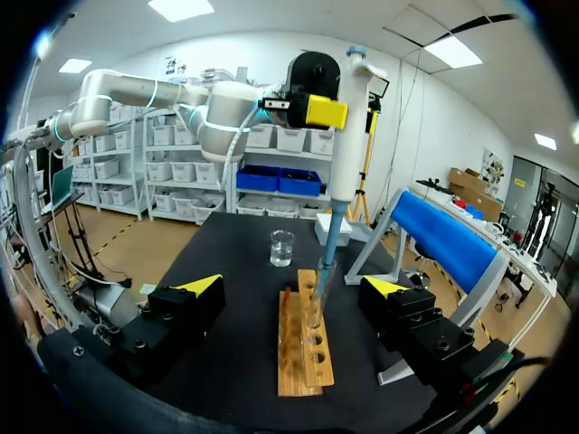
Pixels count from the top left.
The segment joining point (161, 236) and the pipette seen at (348, 136) has a length of 225.9 cm.
Comparing point (238, 315) with the tube seen at (317, 299), the nearer to the camera is the tube seen at (317, 299).
The camera is separated from the pipette seen at (348, 136) by 14.2 cm.
The Euclidean distance from the tube seen at (317, 299) to point (147, 213) measures 286.8 cm.
The photo places point (384, 249) at a depth of 64.0 cm.
The direct distance between point (185, 214) and point (384, 249) works out to 211.2 cm.
Depth comparison of point (317, 192) and point (297, 351): the farther is point (317, 192).
